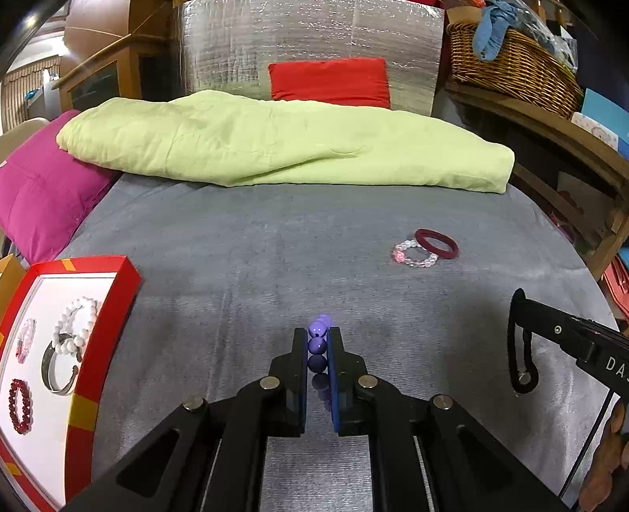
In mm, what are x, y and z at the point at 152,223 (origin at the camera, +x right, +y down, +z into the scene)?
(-215, -46, 275)

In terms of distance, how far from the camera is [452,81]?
64.4 centimetres

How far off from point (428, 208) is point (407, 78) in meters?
0.726

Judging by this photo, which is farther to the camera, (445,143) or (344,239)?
(445,143)

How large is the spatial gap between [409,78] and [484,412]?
99.0 centimetres

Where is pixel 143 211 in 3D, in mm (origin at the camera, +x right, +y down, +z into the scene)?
(-251, -70, 296)

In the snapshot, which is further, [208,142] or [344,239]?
[208,142]

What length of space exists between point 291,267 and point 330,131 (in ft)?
0.836

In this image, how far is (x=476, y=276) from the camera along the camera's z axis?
0.718 ft

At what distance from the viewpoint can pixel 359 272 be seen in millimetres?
219

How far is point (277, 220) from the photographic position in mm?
276

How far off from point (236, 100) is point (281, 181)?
307 millimetres

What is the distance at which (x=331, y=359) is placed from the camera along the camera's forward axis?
9.2cm

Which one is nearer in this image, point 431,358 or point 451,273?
point 431,358

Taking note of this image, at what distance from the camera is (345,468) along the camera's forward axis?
100mm

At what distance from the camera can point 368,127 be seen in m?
0.386

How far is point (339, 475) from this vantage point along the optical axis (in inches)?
3.81

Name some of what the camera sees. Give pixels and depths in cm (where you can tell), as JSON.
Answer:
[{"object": "purple bead bracelet", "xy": [318, 346]}, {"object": "folded light green blanket", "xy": [281, 145], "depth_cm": 33.4}, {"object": "red cushion", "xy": [331, 83], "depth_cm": 67.4}, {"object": "pink clear bead bracelet", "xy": [412, 255]}, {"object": "wicker basket", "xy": [514, 69]}, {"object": "dark red bangle", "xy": [436, 242]}]
